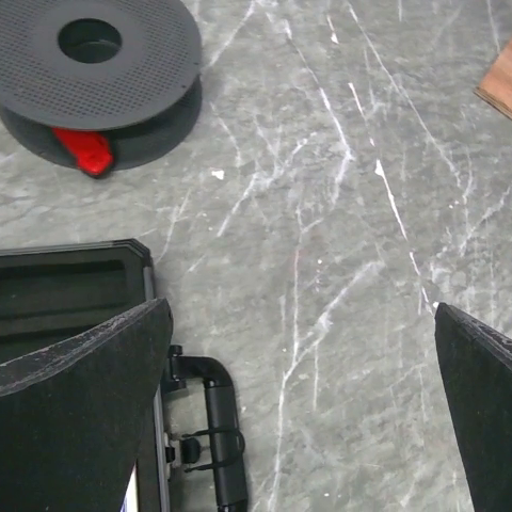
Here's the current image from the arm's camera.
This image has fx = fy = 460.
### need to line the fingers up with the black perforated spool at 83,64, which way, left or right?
Left.

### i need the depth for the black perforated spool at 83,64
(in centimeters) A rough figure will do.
About 41 centimetres.

